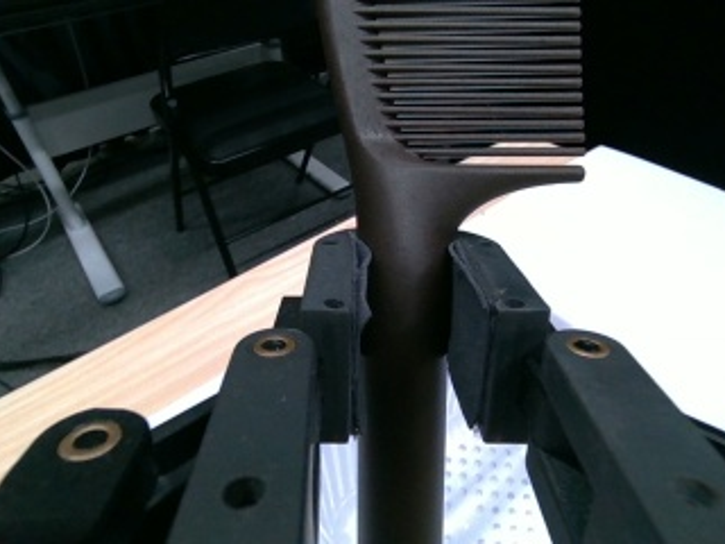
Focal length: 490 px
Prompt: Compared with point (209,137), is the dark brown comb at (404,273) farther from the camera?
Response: Nope

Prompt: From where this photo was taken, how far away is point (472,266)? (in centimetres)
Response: 9.3 centimetres

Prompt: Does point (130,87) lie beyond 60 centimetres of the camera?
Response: Yep

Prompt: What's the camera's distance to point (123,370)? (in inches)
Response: 14.0 inches

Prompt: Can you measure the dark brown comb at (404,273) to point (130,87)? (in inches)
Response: 61.4 inches

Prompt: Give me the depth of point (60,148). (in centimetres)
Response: 138.0 centimetres

